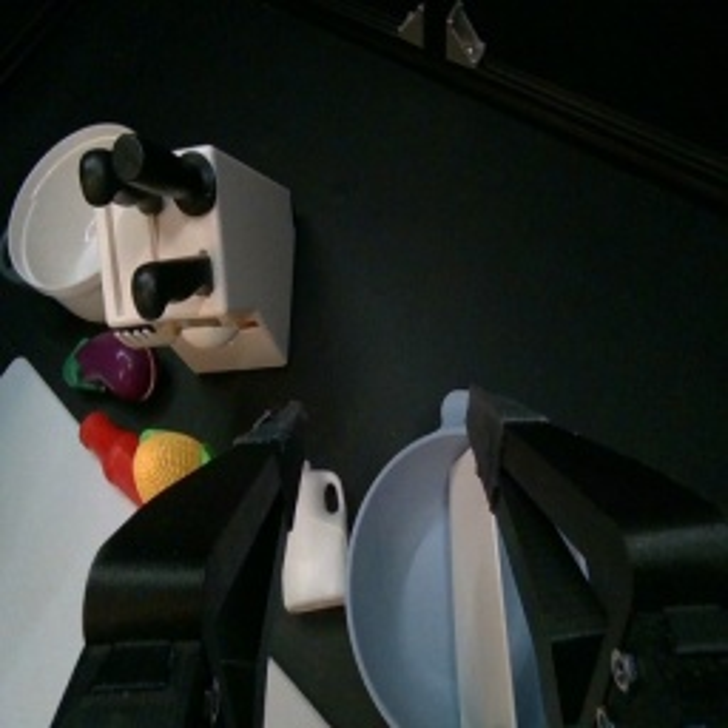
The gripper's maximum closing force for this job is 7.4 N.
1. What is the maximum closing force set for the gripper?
The maximum closing force is 7.4 N.
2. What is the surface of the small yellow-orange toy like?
Bumpy and dimpled
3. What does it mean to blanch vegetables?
Boil briefly, then cool in ice water
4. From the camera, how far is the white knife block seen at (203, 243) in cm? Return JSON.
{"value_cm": 25.9}
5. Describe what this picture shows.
A gripper reaches over a dark surface holding toy food, a block with knife-like handles, a small white bottle and a couple of round containers.
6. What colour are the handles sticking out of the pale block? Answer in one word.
Black
